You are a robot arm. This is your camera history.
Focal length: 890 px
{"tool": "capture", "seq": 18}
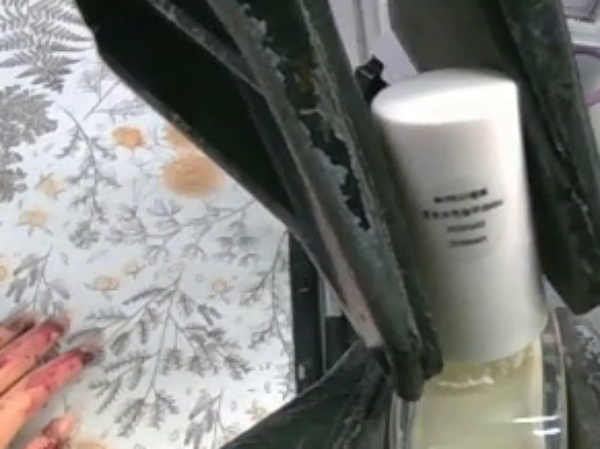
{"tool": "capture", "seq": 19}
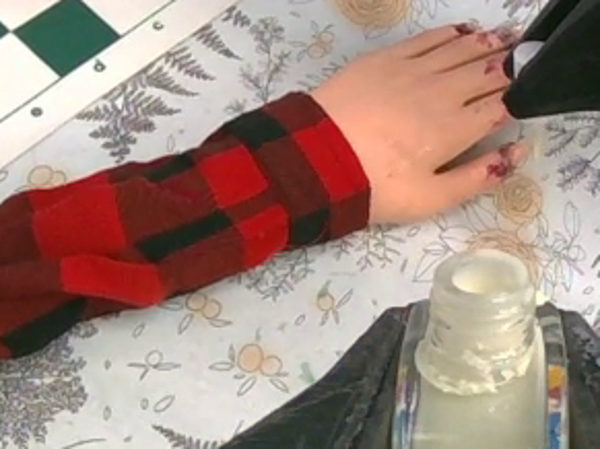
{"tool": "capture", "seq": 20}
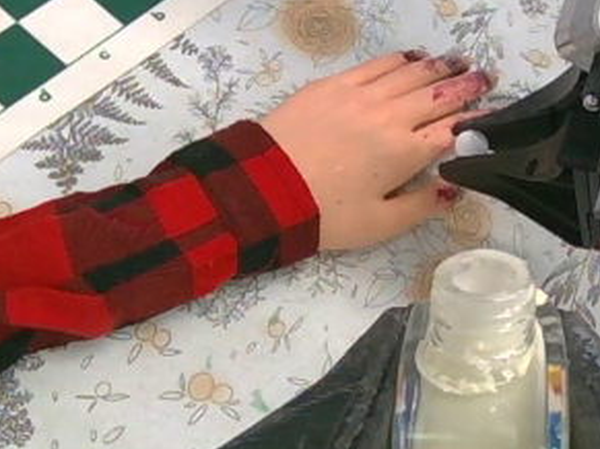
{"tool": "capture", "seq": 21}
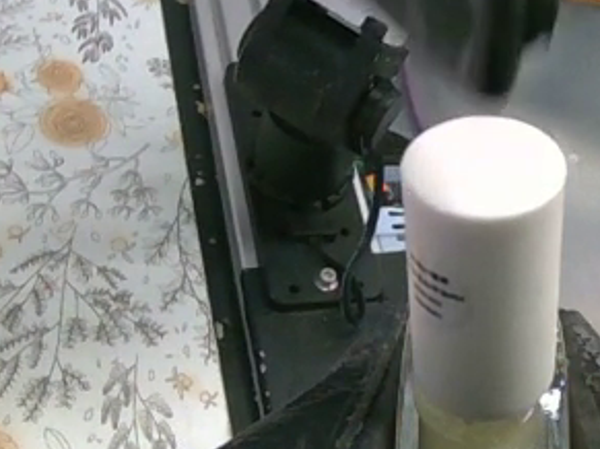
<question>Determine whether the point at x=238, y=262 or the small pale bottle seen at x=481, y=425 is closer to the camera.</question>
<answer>Between the small pale bottle seen at x=481, y=425 and the point at x=238, y=262, the nearer to the camera turns out to be the small pale bottle seen at x=481, y=425.</answer>
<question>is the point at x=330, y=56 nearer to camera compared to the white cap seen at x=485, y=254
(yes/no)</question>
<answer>no</answer>
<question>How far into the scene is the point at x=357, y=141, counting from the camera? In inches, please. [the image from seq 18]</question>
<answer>The image puts the point at x=357, y=141 at a depth of 3.6 inches.</answer>
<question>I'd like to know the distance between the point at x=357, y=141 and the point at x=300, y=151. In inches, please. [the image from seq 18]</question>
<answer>The point at x=300, y=151 lies at a distance from the point at x=357, y=141 of about 0.2 inches.</answer>
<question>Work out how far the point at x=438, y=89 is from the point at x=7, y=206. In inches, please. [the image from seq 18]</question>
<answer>The estimated distance from the point at x=7, y=206 to the point at x=438, y=89 is 22.2 inches.</answer>
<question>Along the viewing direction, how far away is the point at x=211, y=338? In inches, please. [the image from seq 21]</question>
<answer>The image puts the point at x=211, y=338 at a depth of 20.6 inches.</answer>
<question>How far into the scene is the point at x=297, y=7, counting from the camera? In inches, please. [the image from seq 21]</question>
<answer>From the look of it, the point at x=297, y=7 is 18.8 inches from the camera.</answer>
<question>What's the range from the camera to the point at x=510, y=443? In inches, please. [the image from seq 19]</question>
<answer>From the lens, the point at x=510, y=443 is about 3.9 inches away.</answer>
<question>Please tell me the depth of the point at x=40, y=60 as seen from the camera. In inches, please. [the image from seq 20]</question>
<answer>The point at x=40, y=60 sits 19.2 inches from the camera.</answer>
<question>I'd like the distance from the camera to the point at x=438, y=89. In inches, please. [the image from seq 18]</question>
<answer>Looking through the camera, the point at x=438, y=89 is about 3.6 inches away.</answer>
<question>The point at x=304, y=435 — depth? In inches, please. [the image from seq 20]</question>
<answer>The point at x=304, y=435 appears at a camera distance of 3.7 inches.</answer>
